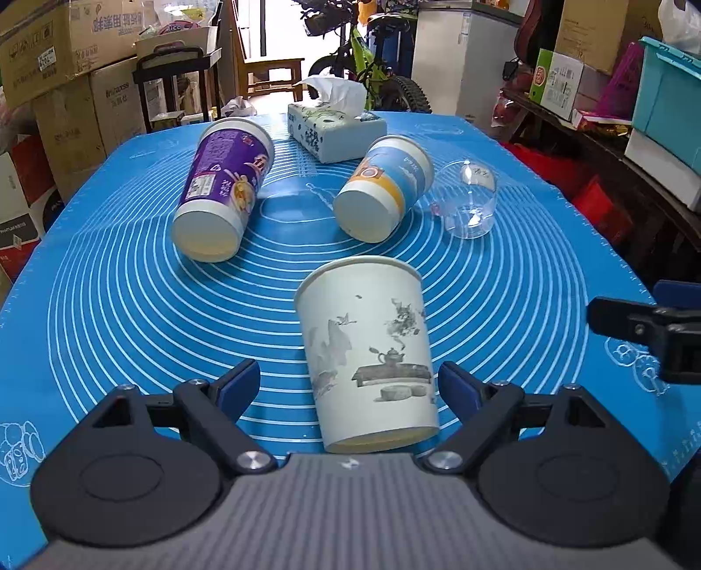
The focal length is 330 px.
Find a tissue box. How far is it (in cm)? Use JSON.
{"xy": [335, 129], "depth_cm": 32.8}
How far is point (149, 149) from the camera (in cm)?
40.6
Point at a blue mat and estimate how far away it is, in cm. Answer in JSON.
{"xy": [131, 307], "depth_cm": 19.6}
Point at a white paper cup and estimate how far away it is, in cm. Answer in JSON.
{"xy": [368, 351], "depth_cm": 12.3}
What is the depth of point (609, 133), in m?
0.606
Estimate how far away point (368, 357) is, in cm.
12.2
